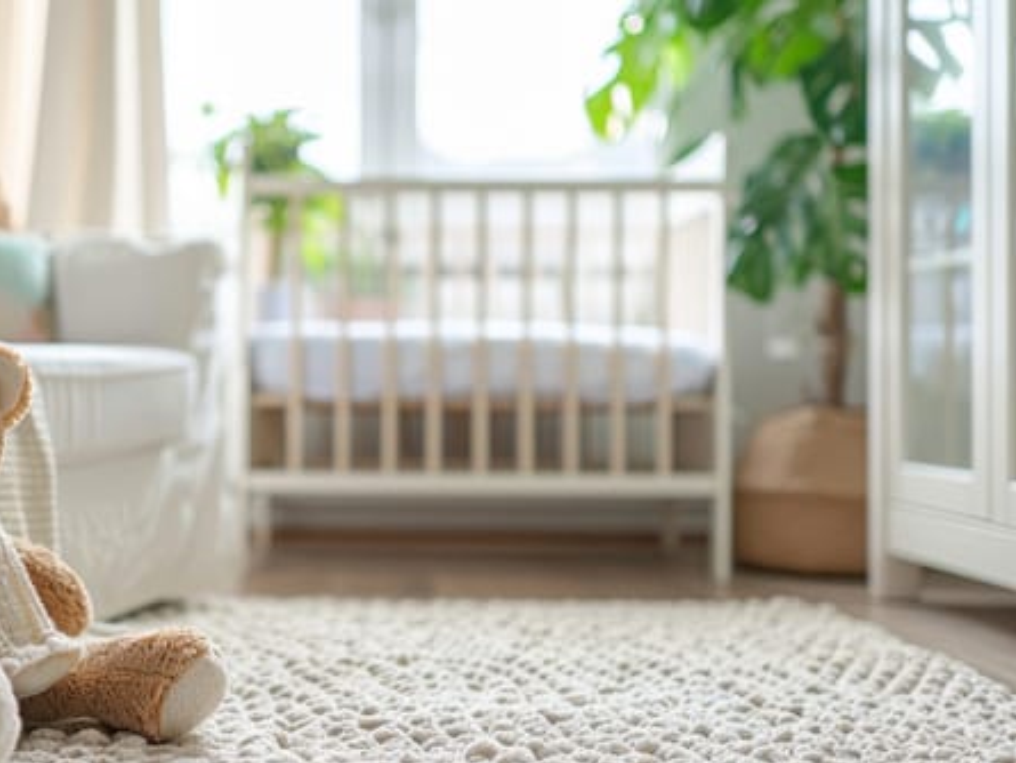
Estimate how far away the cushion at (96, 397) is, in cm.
181.1
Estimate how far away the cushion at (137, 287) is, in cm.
216.2
